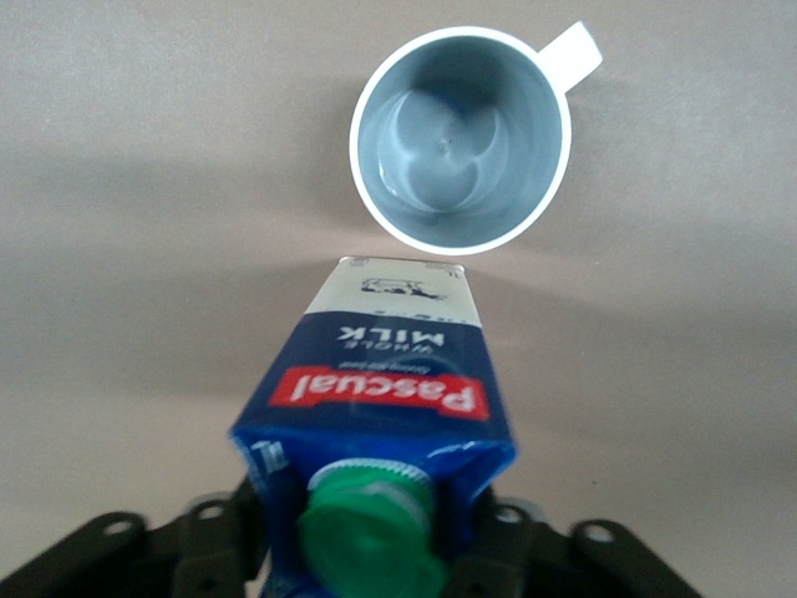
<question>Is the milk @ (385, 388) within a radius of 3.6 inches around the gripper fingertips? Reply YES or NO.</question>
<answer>YES</answer>
